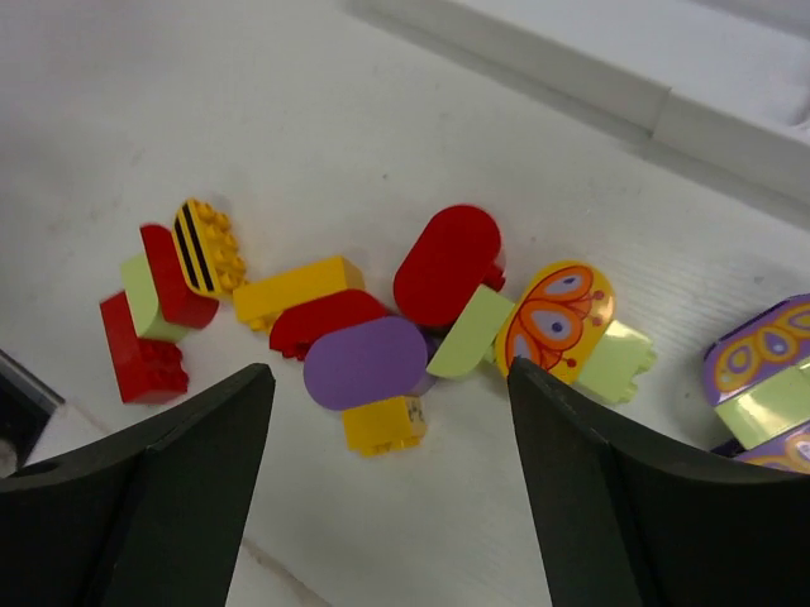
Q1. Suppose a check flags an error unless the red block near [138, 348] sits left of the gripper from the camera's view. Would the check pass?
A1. Yes.

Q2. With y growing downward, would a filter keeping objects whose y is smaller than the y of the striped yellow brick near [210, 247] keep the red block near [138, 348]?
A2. No.

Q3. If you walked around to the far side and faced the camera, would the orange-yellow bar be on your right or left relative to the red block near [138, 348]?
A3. Left.

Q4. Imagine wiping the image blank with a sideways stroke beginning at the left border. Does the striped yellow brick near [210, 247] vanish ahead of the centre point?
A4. Yes.

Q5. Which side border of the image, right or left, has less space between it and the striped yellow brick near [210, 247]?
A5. Left.

